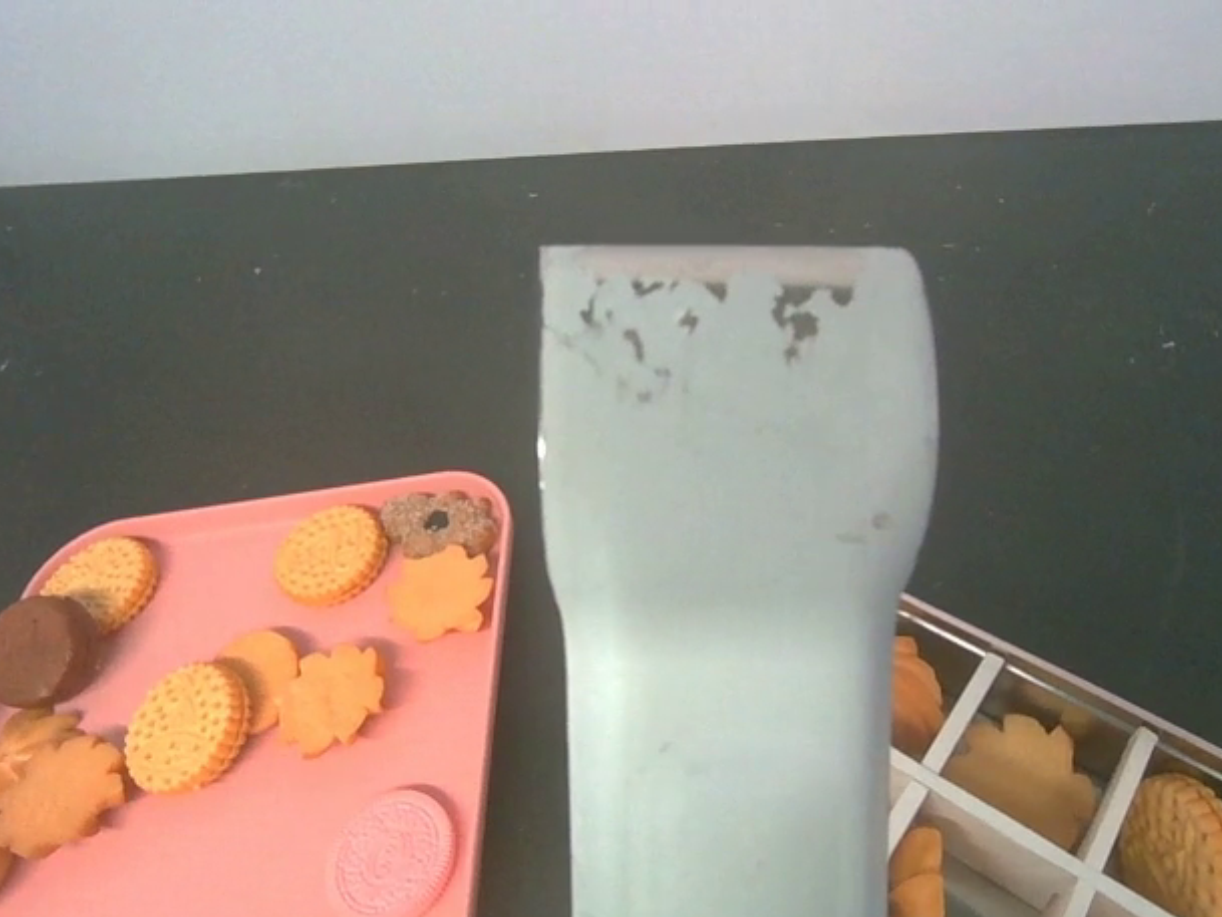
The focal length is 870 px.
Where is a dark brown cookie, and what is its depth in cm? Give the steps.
Location: (39, 641)
Edge pixels: (40, 596), (40, 707)
Span in the image = 707 - 596 = 111 px
Physical span ≈ 4.3 cm
Depth = focal length * physical span / span in the image = 870 * 4.3 / 111 = 33.7 cm
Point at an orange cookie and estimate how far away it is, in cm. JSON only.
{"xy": [336, 693], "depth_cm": 31.5}
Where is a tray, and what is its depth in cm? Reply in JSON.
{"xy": [187, 883], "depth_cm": 29.2}
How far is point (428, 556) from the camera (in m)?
0.347
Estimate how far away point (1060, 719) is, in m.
0.252
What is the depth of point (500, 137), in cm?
59.6
